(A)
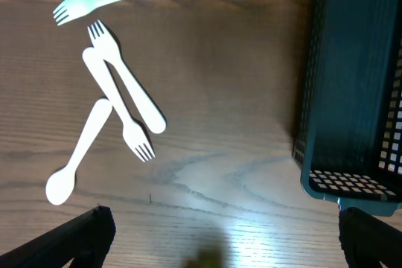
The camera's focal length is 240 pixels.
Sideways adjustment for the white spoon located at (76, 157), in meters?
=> left by 0.195 meters
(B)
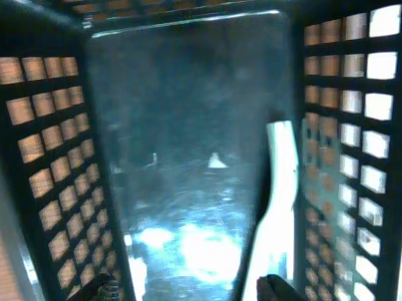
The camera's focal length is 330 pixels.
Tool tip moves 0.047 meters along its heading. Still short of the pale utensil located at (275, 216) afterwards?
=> yep
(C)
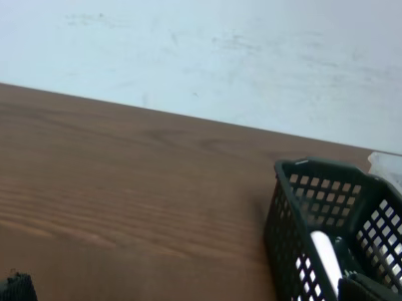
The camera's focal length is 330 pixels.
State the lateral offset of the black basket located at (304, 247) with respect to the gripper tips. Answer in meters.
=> right by 0.095 meters
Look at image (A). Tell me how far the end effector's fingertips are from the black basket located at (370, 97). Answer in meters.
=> approximately 0.294 meters
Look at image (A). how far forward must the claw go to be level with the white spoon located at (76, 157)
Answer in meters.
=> approximately 0.201 meters
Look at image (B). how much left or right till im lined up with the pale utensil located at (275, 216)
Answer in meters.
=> right by 0.054 meters
